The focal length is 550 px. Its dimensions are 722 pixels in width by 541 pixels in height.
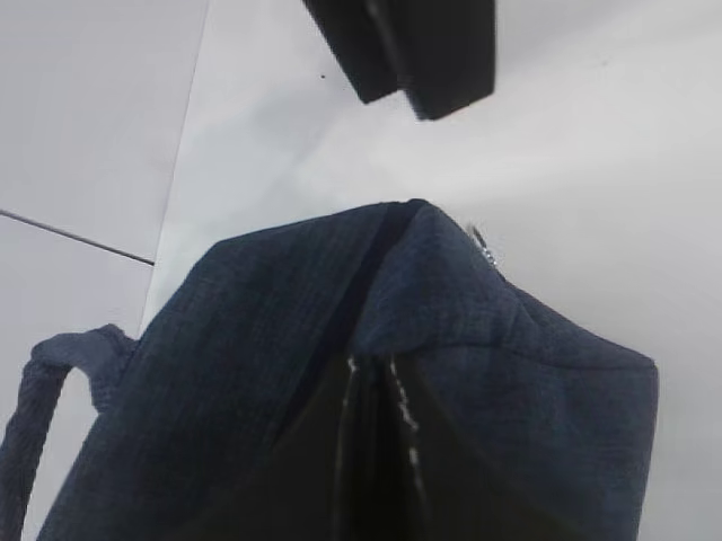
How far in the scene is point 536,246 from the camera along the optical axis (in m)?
0.279

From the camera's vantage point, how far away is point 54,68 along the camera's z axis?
431mm

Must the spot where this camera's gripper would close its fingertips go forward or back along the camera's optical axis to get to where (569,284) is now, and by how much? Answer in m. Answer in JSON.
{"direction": "forward", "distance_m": 0.144}

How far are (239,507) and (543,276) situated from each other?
230mm

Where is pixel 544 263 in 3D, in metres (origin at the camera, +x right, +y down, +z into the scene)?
(0.090, 0.005, 0.274)

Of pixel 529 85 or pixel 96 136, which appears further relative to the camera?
pixel 96 136

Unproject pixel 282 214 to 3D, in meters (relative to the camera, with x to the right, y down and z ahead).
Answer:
(-0.057, -0.027, 0.398)

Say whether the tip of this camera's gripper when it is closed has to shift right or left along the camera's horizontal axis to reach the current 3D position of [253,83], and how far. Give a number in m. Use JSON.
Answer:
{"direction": "left", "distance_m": 0.093}

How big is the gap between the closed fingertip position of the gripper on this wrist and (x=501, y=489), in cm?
5.1

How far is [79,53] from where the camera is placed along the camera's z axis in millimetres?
444

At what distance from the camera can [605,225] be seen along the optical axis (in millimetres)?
262

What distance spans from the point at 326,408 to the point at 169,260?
403mm

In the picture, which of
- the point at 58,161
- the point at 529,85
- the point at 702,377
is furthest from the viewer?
the point at 58,161

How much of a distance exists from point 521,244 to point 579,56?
0.106 metres

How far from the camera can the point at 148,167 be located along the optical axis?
490 millimetres

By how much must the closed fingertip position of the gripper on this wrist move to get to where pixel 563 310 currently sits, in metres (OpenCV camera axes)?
(0.093, -0.004, 0.143)

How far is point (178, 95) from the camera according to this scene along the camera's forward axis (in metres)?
0.509

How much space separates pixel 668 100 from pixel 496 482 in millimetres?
249

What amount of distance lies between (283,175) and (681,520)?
31.1 centimetres

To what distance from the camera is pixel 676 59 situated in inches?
10.51

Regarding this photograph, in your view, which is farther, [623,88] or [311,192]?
[311,192]

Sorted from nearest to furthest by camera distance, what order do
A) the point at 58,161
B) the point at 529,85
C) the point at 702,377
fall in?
the point at 702,377, the point at 529,85, the point at 58,161

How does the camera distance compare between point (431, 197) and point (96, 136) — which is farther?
point (96, 136)

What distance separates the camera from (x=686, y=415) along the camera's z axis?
22.2cm

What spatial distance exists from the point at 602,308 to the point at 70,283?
1.298 ft

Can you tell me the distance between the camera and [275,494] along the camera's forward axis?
71 mm

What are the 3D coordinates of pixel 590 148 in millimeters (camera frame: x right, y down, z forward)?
(114, -52, 278)
